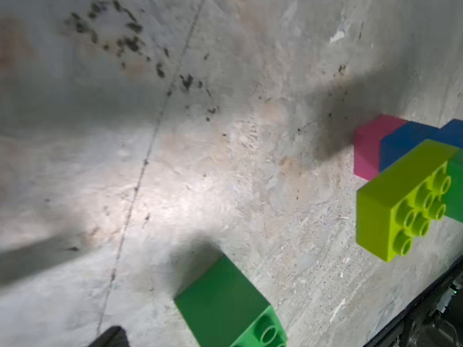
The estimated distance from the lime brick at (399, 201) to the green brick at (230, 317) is 8.7 cm.
